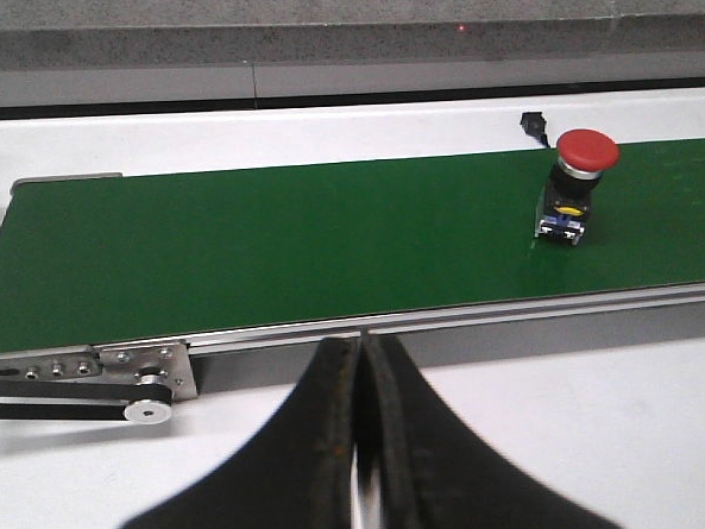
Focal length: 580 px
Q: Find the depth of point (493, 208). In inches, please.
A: 17.0 in from the camera.
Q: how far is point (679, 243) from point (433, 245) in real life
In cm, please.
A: The distance is about 17.4 cm.
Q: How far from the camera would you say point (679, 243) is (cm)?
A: 41.1 cm, roughly.
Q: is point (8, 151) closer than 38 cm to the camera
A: No
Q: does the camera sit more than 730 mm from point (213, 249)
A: No
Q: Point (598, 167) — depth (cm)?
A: Roughly 36.8 cm from the viewpoint.
